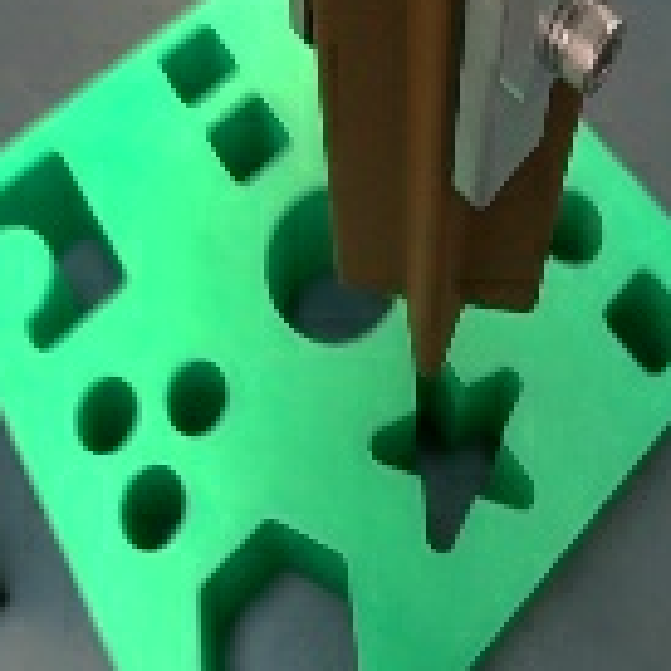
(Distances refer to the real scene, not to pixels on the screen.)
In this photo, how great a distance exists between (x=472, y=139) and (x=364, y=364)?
0.149 meters

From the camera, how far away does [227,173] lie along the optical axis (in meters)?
0.303

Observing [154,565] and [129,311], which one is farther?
[129,311]

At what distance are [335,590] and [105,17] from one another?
257 millimetres

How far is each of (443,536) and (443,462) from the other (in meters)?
0.022

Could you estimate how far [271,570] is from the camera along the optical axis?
0.290 meters

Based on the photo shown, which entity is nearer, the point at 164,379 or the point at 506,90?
the point at 506,90

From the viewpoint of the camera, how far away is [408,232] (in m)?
0.174

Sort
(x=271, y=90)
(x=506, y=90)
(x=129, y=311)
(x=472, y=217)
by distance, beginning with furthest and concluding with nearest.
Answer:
(x=271, y=90)
(x=129, y=311)
(x=472, y=217)
(x=506, y=90)

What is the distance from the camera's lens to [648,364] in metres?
0.303

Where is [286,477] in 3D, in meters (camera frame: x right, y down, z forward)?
(-0.016, 0.035, 0.260)

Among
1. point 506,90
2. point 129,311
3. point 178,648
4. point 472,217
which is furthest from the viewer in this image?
point 129,311

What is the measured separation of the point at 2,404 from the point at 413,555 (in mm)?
147

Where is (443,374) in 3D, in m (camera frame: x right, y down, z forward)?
(0.040, 0.010, 0.281)

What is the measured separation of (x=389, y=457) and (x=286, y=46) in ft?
0.457

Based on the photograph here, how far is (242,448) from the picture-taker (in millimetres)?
264

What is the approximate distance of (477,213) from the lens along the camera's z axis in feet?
0.544

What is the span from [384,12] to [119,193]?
187 millimetres

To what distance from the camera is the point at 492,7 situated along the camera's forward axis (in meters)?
0.108

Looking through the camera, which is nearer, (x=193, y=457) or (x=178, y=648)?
(x=178, y=648)

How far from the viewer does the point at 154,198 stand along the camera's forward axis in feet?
0.983

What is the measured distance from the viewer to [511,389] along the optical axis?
0.277m

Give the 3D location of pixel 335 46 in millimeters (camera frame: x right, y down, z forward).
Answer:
(0, -42, 146)
